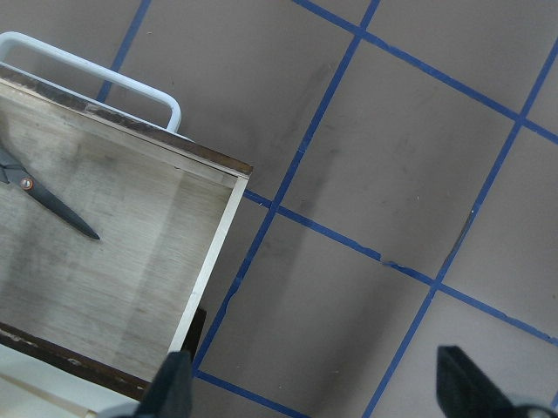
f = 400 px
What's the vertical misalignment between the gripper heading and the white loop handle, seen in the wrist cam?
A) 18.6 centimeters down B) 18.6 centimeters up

B) 18.6 centimeters up

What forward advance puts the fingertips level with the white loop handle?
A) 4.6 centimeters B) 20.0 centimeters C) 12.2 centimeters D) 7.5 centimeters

B) 20.0 centimeters

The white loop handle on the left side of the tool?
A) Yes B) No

A) Yes

